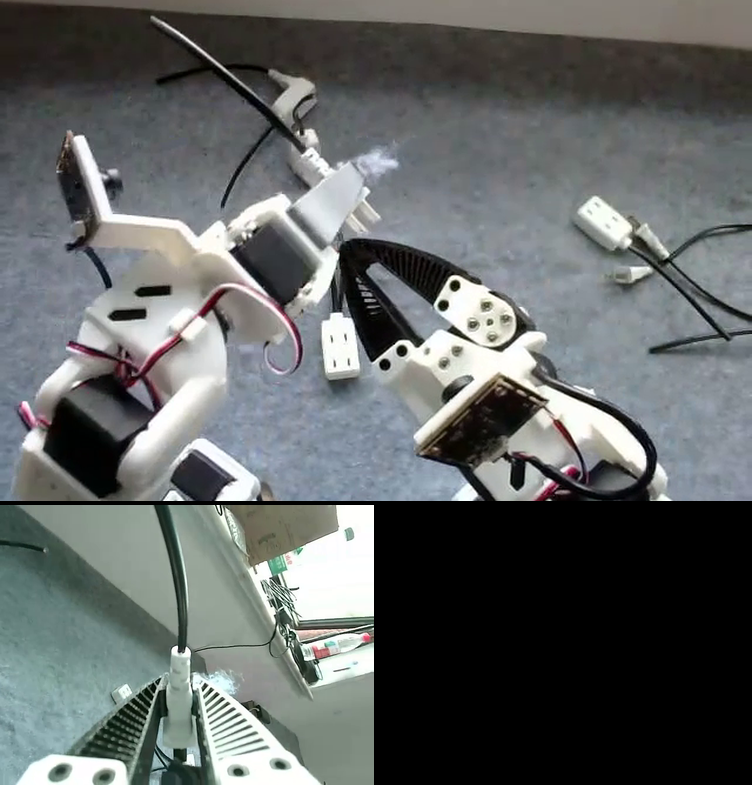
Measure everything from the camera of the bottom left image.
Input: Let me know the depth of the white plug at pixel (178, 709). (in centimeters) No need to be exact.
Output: 13cm
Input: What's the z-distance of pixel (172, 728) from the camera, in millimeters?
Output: 131mm
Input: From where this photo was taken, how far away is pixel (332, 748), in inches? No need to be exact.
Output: 47in
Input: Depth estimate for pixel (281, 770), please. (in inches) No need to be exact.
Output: 3in
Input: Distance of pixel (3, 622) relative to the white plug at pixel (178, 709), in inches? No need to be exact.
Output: 12in
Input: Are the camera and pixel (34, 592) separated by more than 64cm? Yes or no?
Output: no
